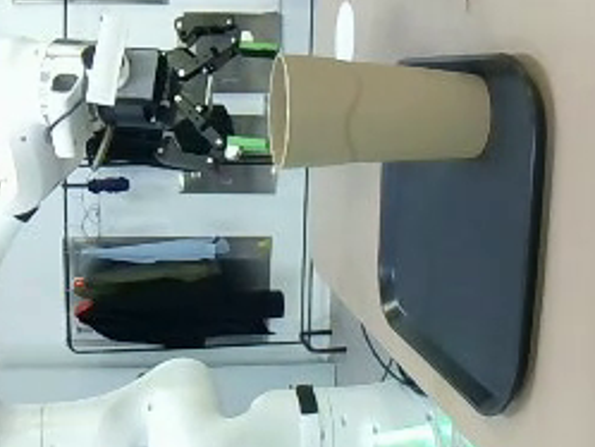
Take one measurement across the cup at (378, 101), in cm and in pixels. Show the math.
Physical span ≈ 7.0 cm
Edge pixels: (378, 65), (378, 161)
Span in the image = 161 − 65 = 96 px
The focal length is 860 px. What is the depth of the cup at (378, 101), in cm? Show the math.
Depth = focal length × physical span ÷ span in the image = 860 × 7.0 ÷ 96 = 62.7 cm
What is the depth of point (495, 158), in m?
0.62
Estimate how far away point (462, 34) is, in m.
0.68
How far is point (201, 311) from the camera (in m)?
4.28
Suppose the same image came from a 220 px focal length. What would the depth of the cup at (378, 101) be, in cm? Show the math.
Depth = focal length × physical span ÷ span in the image = 220 × 7.0 ÷ 96 = 16.0 cm
